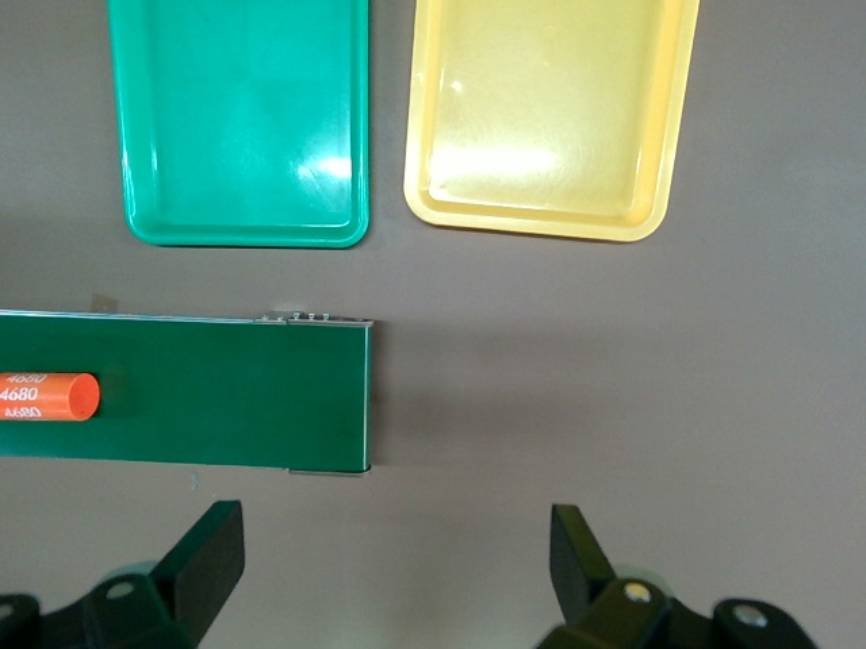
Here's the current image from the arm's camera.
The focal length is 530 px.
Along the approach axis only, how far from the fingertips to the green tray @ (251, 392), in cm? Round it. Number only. 35
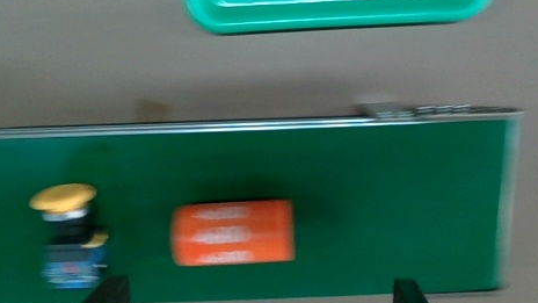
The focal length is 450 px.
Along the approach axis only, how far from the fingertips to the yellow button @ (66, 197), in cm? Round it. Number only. 18
